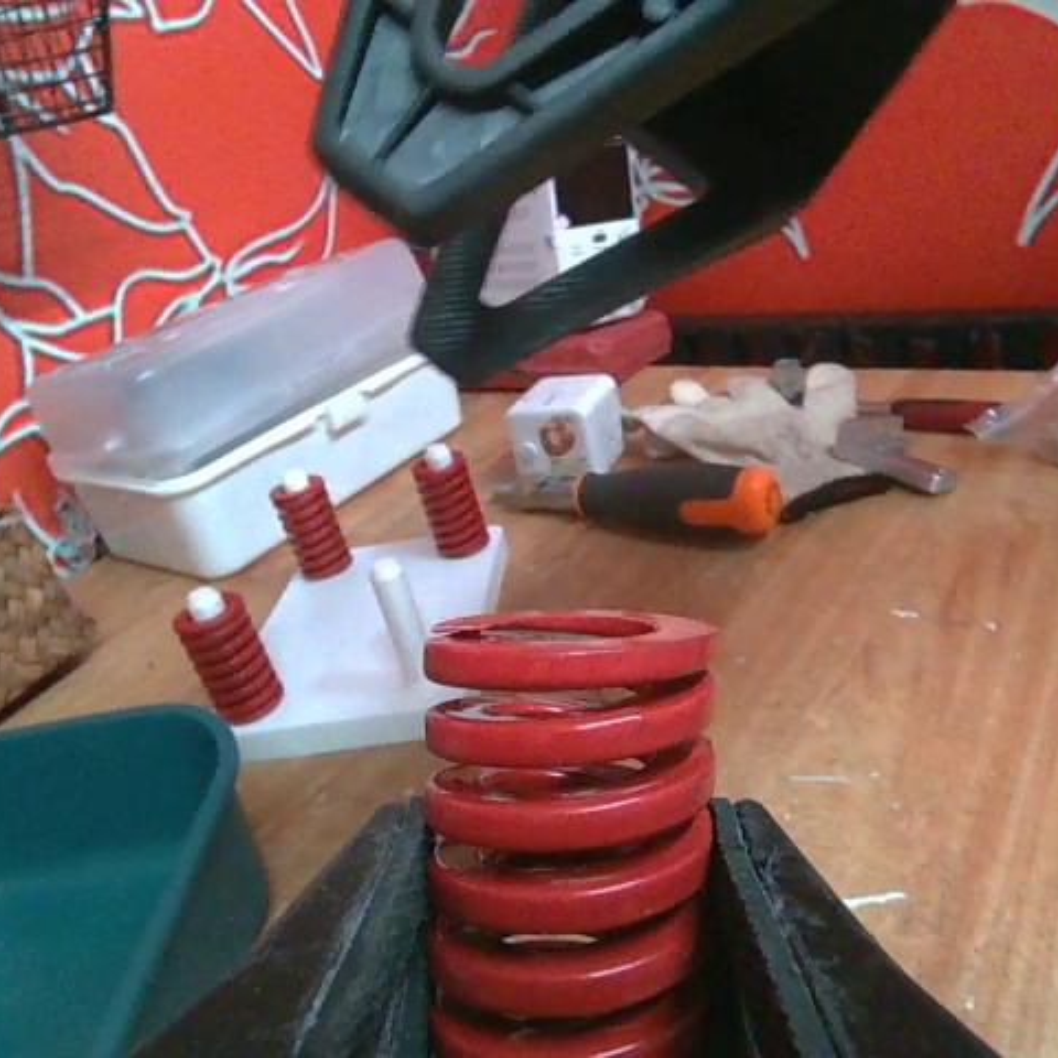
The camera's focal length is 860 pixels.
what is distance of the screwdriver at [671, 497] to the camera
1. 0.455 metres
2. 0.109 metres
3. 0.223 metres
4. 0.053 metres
1
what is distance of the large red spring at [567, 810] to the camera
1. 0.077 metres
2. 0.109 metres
1
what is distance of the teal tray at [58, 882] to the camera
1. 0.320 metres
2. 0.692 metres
1
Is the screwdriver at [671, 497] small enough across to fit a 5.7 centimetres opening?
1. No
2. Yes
2
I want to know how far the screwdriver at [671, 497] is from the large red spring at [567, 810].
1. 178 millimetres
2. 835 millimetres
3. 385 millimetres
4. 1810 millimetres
3
